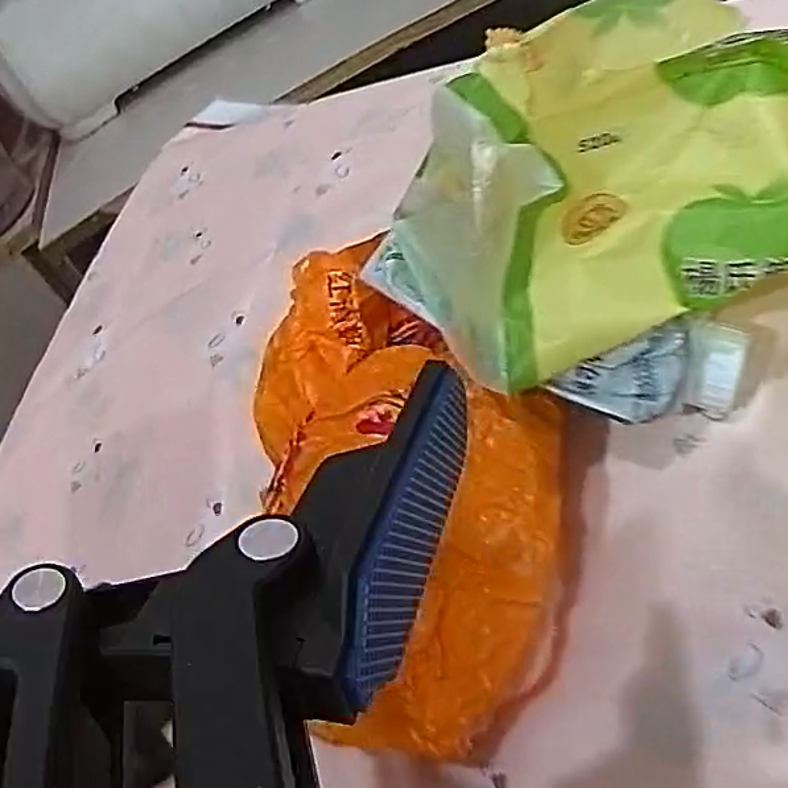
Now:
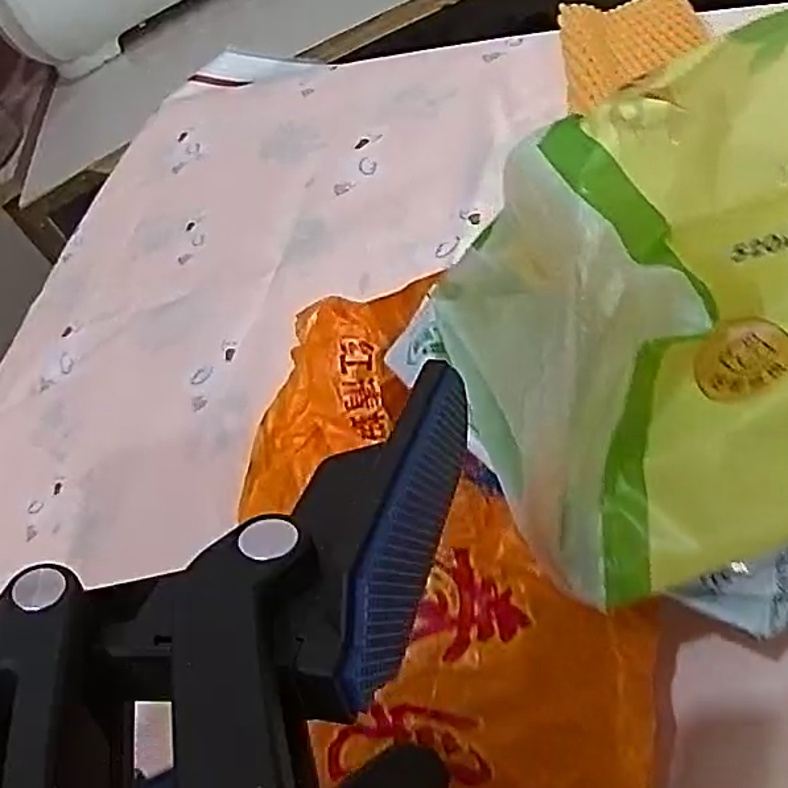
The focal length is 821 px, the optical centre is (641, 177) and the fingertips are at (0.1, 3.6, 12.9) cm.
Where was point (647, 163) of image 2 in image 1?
[509, 81]
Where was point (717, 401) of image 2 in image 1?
[576, 245]
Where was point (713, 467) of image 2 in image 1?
[575, 288]
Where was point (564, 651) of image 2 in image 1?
[489, 451]
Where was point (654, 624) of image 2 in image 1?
[556, 428]
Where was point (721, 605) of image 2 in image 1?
[596, 398]
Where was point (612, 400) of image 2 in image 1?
[503, 251]
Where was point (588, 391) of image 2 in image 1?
[488, 247]
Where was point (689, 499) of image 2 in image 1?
[561, 310]
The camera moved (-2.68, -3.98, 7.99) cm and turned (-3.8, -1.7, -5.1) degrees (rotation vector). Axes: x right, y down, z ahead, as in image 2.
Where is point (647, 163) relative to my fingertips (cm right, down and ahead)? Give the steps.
In image 1: (509, 81)
Lens distortion: small
Without the rotation = (509, 81) rotated by (3.8, 1.7, 5.1) degrees = (544, 15)
Disparity in y = 15 − 163 = -148 px
Pixels from centre = 15 − 177 = -162 px
Depth = (focal length × move down − pixels from centre × move ahead) / disparity = (821 × (-3.98) − (-162) × 7.99) / (-148) = (-3267.58 − (-1294.38)) / (-148) = -1973.2 / (-148) = 13.3 cm
Right of the camera = (x − centre x) × depth / focal length = (647 − 641) × 13.3 / 821 = 0.1 cm
Down from the camera = (y − centre y) × depth / focal length = (163 − 177) × 13.3 / 821 = -0.2 cm
Offset = (right, down, depth) − fingertips = (0.1, -0.2, 13.3) − (0.1, 3.6, 12.9) = (0.0, -3.8, 0.4) cm
Between the fingers? no
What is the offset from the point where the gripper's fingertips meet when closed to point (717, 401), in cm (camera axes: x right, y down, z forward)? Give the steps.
In image 1: (576, 245)
Lens distortion: small
Without the rotation = (576, 245) rotated by (3.8, 1.7, 5.1) degrees = (597, 185)
Disparity in y = 185 − 401 = -216 px
Pixels from centre = 185 − 177 = 8 px
Depth = (focal length × move down − pixels from centre × move ahead) / disparity = (821 × (-3.98) − 8 × 7.99) / (-216) = (-3267.58 − 63.92) / (-216) = -3331.5 / (-216) = 15.4 cm
Right of the camera = (x − centre x) × depth / focal length = (717 − 641) × 15.4 / 821 = 1.4 cm
Down from the camera = (y − centre y) × depth / focal length = (401 − 177) × 15.4 / 821 = 4.2 cm
Offset = (right, down, depth) − fingertips = (1.4, 4.2, 15.4) − (0.1, 3.6, 12.9) = (1.3, 0.6, 2.5) cm
Between the fingers? no
